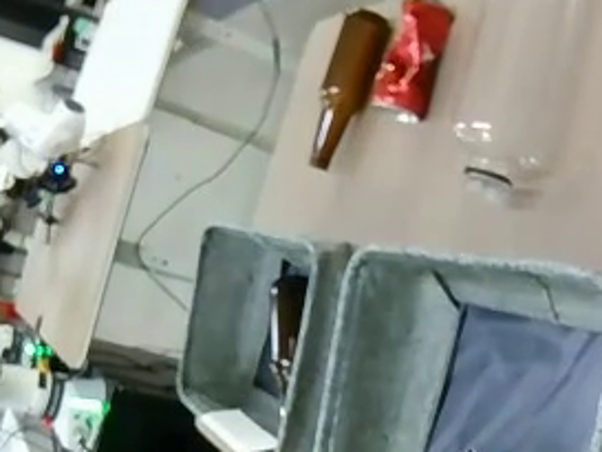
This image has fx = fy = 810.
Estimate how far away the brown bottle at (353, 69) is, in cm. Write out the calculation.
Real span ≈ 19.9 cm
Edges: (320, 169), (372, 12)
Span in pixels = √((372 - 320)² + (169 - 12)²) = 165 px
Depth = focal length × real span / span in pixels = 810 × 19.9 / 165 = 97.7 cm
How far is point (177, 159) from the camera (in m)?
2.836
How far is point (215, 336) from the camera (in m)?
0.975
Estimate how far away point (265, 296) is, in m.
0.977
